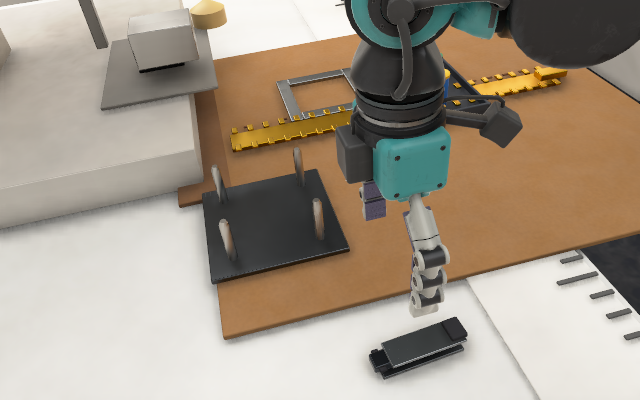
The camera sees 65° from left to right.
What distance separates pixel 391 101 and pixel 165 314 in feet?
1.26

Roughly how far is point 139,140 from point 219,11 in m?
0.40

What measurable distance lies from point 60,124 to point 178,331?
1.414 feet

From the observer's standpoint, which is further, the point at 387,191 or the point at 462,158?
the point at 462,158

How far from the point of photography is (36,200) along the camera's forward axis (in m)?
0.70

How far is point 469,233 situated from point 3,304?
1.889ft

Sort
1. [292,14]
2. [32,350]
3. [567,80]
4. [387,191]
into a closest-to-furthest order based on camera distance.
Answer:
[387,191] < [32,350] < [567,80] < [292,14]

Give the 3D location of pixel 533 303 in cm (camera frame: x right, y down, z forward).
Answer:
(23.1, 11.2, 54.5)

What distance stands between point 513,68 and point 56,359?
0.86 m

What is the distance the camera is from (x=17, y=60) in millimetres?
997

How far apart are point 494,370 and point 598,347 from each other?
0.352 feet

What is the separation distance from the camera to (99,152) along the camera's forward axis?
28.39 inches

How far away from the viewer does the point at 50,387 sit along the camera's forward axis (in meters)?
0.52

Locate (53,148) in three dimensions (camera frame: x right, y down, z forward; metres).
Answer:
(-0.391, -0.076, 0.739)

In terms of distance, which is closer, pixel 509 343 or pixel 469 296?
pixel 509 343

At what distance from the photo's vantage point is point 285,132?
0.82m

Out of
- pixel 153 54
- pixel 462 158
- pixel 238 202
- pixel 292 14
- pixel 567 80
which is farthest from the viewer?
pixel 292 14

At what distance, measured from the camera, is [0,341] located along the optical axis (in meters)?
0.57

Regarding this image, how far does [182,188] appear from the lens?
740 millimetres

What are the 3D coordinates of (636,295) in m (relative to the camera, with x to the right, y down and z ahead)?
(0.901, 0.272, 1.434)

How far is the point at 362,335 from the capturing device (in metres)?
0.54

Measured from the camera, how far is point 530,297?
1.810 feet

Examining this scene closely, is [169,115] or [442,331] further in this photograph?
[169,115]
